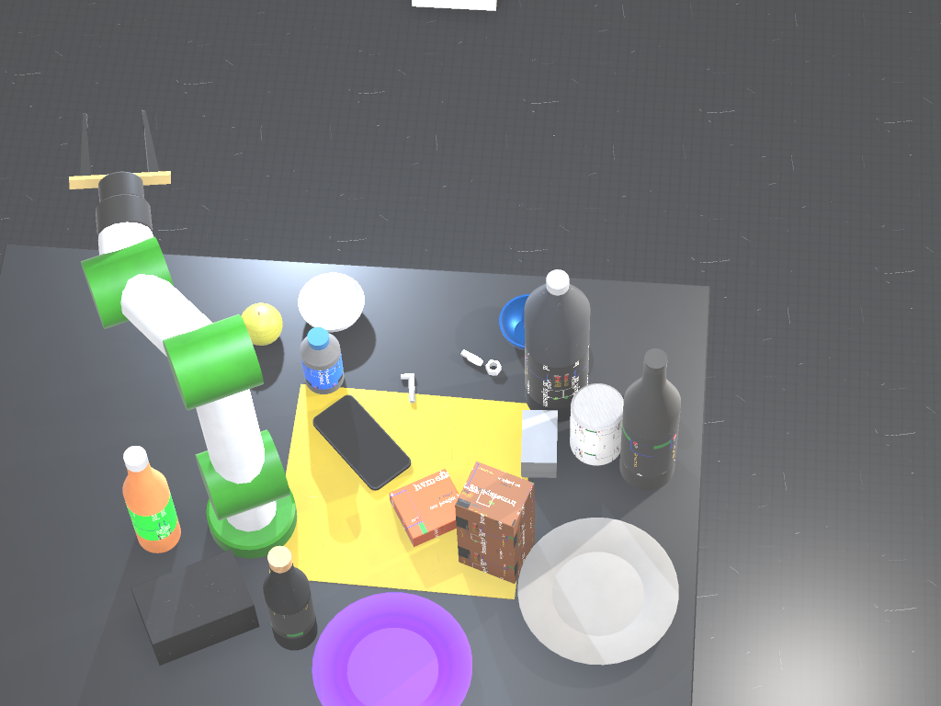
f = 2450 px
Query: Compute the depth of the bottle at pixel [289, 601] in camera coordinates. Report lengths in feet. Leave out the unit.
Result: 10.3
Query: Let me know the depth of the hex key at pixel [411, 385]. Report lengths in feet. Leave out the unit.
Result: 11.3
Query: Tell me the distance between the camera and the spot at pixel [414, 642]. Report lengths in feet. Leave out the unit.
Result: 10.7
Query: Which of the two, the spot at pixel [619, 585] or the spot at pixel [880, 168], is further from the camera?
Result: spot at pixel [880, 168]
Query: Along the viewing direction, how far away is the spot at pixel [840, 406], in feet? Leave out the unit.
Result: 13.5
Query: Quick sanity check: the spot at pixel [318, 404] more than 20 ft out from the camera? Return a boolean.
Result: false
Query: For the spot at pixel [716, 102] and the spot at pixel [8, 654], which is farther from the camera?
Result: spot at pixel [716, 102]
Query: Let me check the distance from the bottle at pixel [289, 601] to the hex key at pixel [411, 385]. Report lengths in feet. Leave out the unit.
Result: 1.5
